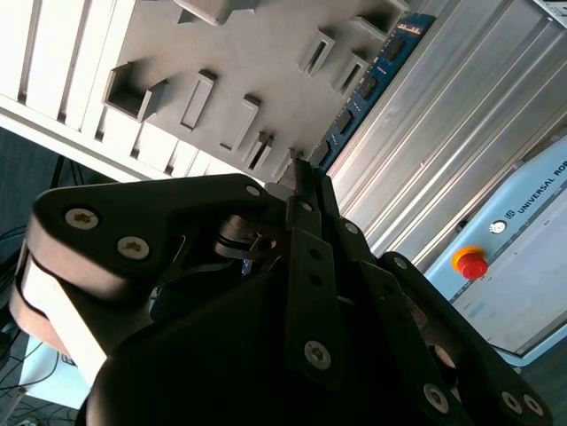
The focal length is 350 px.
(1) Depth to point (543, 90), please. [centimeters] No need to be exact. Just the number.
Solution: 33
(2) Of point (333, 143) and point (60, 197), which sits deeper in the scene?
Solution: point (333, 143)
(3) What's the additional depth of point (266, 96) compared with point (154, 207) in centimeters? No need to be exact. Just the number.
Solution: 25
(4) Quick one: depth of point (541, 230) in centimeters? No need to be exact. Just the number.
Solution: 38
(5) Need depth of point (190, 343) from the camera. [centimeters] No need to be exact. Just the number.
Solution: 6
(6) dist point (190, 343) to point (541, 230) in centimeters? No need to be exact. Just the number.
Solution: 44
